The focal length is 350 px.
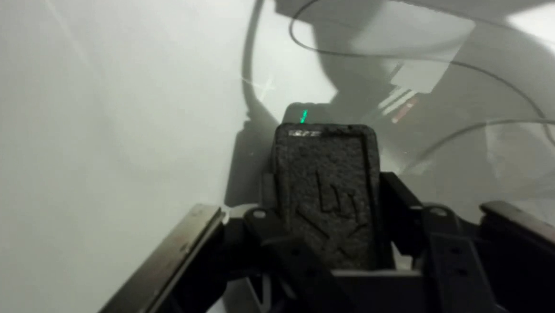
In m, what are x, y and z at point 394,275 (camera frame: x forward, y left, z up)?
(0.098, -0.032, -0.033)

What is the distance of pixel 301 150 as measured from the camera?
0.162 meters

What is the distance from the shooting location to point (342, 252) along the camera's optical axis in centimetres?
14.3

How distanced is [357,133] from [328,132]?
0.045ft

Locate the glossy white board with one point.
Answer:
(106, 106)

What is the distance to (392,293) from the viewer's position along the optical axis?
90mm

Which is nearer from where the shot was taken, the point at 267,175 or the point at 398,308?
the point at 398,308

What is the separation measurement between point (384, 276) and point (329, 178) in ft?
0.210

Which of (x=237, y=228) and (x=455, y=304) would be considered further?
(x=237, y=228)

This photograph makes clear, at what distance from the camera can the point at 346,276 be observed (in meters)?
0.096

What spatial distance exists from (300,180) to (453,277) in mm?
78

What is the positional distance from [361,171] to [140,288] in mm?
107

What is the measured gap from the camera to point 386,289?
0.091 metres

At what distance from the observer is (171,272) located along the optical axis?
0.301ft

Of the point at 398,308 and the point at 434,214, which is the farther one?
the point at 434,214

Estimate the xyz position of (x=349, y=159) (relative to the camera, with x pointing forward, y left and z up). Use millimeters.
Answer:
(163, -33, -1)

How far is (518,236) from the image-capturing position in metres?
0.112

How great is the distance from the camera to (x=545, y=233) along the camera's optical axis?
11.1 cm
